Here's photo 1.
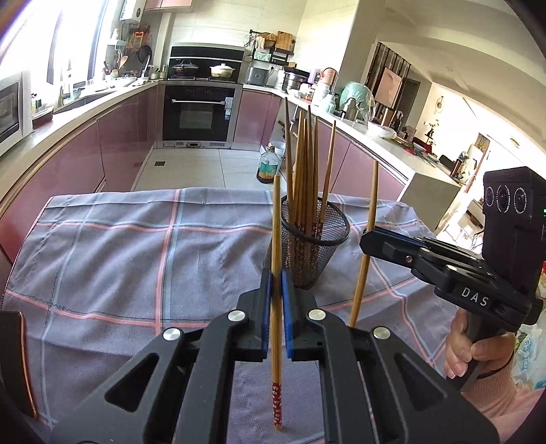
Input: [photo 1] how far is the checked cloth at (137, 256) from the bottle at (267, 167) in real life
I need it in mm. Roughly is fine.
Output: Roughly 1679 mm.
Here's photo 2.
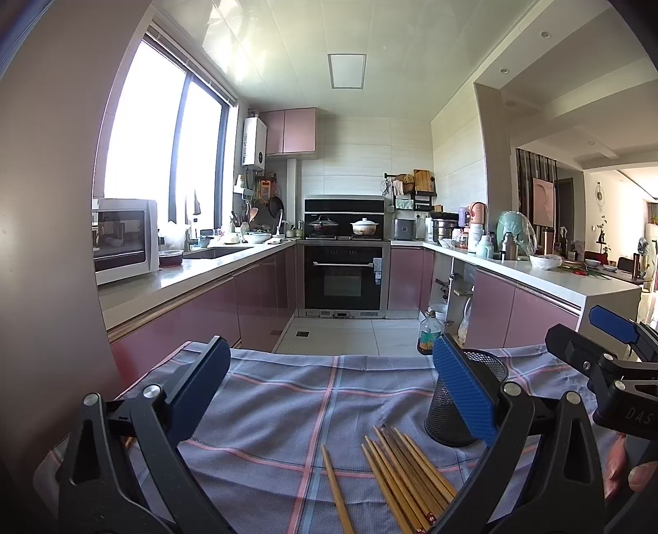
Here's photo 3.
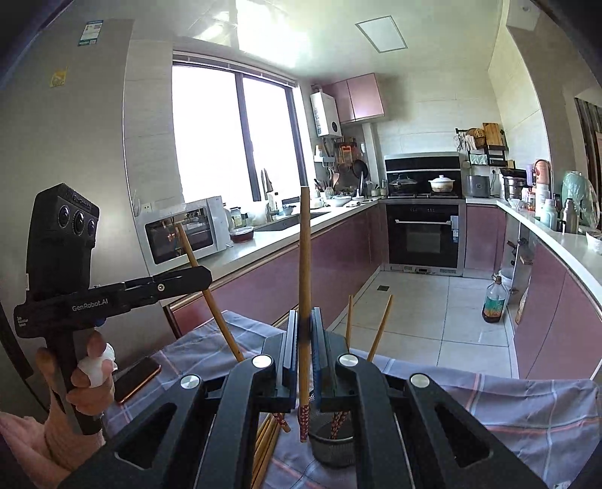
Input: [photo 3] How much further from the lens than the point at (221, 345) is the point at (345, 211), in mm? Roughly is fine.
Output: Roughly 1159 mm.
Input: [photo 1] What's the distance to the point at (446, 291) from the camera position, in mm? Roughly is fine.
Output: Roughly 85 mm.
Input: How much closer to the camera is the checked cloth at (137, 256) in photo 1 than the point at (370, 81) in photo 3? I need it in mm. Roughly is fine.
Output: 1771 mm.
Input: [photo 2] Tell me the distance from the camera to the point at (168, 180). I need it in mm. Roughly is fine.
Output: Roughly 1430 mm.
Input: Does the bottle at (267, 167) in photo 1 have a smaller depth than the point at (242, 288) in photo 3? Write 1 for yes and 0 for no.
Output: 0
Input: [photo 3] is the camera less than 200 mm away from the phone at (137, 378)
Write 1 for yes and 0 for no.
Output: 0
